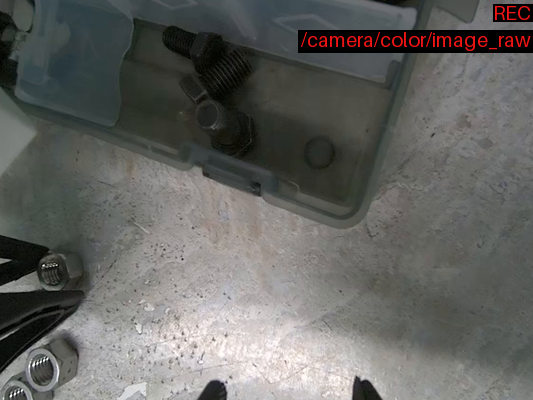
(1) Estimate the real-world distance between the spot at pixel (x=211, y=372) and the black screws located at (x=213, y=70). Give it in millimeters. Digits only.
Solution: 147
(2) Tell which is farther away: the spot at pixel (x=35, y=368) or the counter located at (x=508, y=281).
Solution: spot at pixel (x=35, y=368)
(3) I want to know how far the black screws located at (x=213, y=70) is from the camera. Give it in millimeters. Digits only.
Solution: 161
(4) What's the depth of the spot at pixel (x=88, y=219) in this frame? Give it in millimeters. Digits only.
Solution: 195
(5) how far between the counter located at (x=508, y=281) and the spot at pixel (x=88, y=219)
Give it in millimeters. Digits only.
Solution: 224
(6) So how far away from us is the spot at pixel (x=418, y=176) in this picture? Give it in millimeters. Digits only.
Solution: 150
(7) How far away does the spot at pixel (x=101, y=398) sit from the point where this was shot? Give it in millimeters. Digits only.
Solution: 188
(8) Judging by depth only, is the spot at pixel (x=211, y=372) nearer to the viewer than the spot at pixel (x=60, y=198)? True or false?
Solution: true
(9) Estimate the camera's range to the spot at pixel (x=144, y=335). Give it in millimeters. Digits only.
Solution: 182
